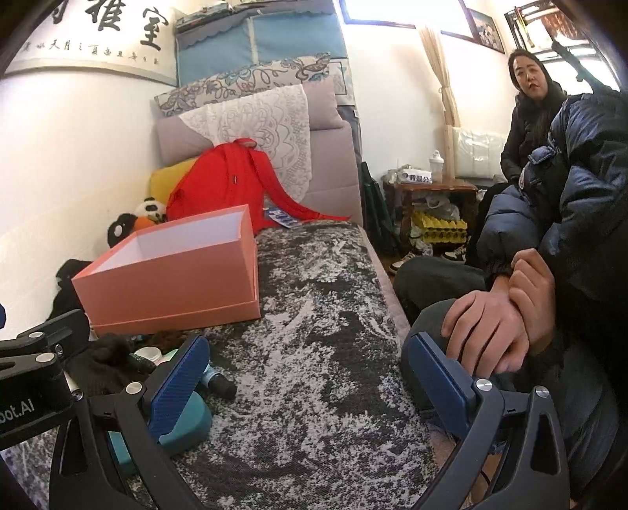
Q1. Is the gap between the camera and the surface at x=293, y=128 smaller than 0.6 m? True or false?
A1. False

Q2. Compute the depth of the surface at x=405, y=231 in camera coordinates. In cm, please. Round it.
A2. About 132 cm

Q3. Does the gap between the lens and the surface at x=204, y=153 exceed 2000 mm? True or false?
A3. False

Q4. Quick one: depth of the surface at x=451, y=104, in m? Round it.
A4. About 1.24 m

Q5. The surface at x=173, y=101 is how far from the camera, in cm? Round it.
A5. About 81 cm

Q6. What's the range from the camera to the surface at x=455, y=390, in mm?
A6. About 62 mm

